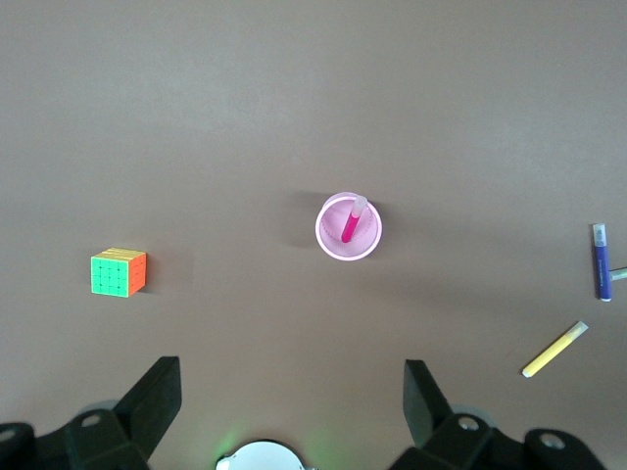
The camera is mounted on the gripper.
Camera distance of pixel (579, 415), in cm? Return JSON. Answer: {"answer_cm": 66.3}
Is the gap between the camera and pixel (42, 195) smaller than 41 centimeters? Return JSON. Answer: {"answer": false}
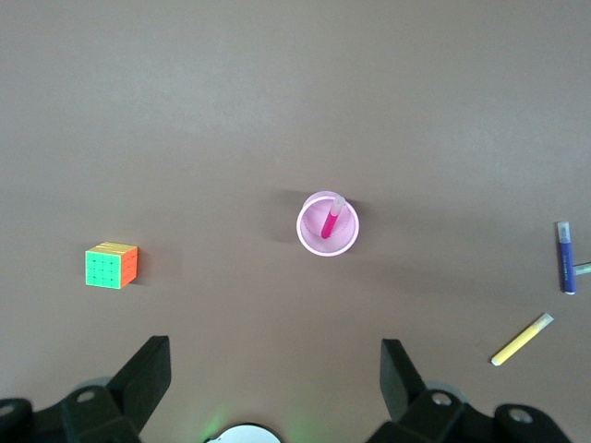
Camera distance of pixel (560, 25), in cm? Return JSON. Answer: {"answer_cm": 53.5}
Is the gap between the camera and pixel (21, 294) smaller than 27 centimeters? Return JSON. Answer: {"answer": false}
